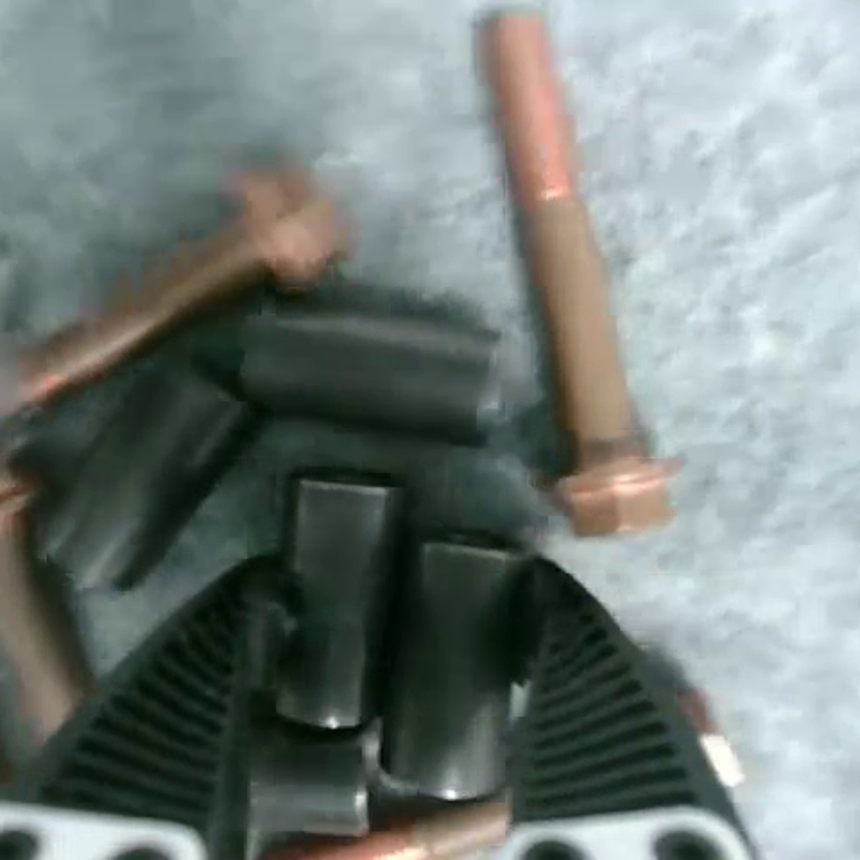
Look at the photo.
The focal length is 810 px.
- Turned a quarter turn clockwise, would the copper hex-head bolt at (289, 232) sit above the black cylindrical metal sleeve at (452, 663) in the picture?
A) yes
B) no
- A
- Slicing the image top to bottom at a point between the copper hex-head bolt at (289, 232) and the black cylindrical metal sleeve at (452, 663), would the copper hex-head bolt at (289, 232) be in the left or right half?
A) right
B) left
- B
